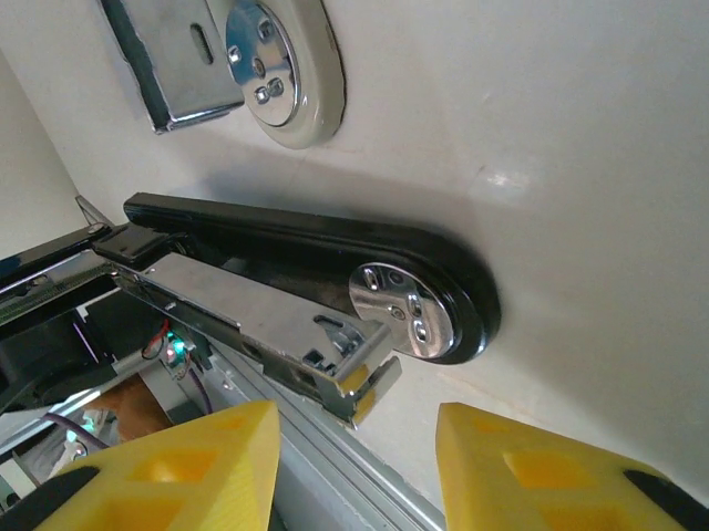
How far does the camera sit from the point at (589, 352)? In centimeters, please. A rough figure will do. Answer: 8 cm
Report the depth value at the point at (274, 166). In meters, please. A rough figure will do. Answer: 0.14 m
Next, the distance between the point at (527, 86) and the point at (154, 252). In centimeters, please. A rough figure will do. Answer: 14 cm
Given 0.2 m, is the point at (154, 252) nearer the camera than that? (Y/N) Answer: Y
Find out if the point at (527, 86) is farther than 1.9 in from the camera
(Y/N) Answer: Y
